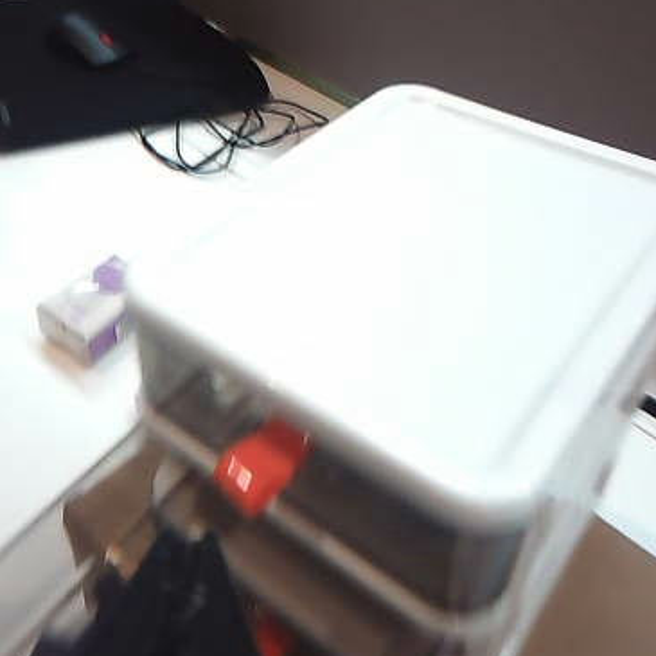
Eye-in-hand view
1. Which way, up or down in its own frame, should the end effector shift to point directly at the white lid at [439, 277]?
down
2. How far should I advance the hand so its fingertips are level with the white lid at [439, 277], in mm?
144 millimeters
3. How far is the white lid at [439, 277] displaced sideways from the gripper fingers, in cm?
right 5.8 centimeters
